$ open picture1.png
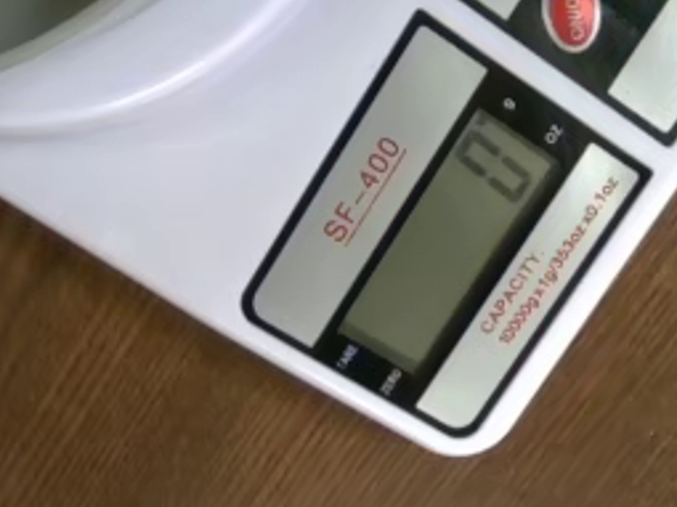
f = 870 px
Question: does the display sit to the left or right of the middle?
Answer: right

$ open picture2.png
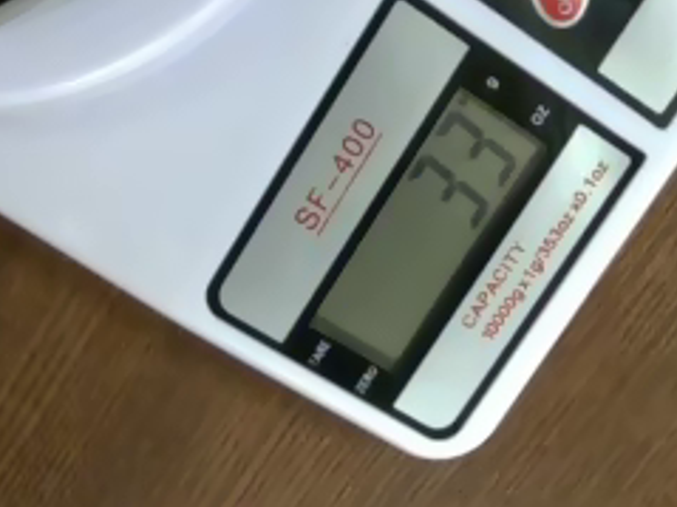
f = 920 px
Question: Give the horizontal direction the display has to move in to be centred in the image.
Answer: left

